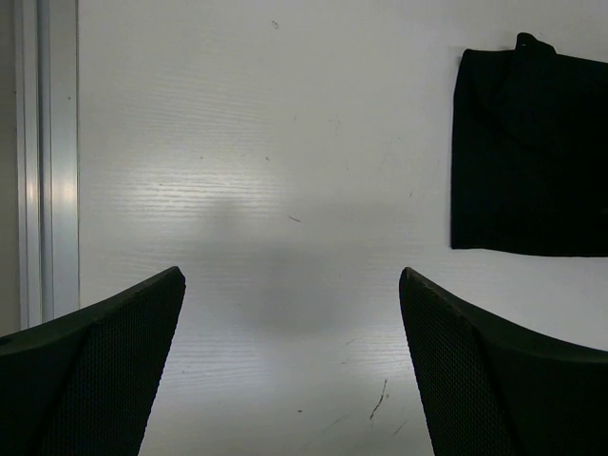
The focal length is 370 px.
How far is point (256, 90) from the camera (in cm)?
31.9
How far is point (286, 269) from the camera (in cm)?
33.3
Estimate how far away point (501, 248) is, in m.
0.376
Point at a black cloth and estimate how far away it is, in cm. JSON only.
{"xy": [530, 133], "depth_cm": 37.3}
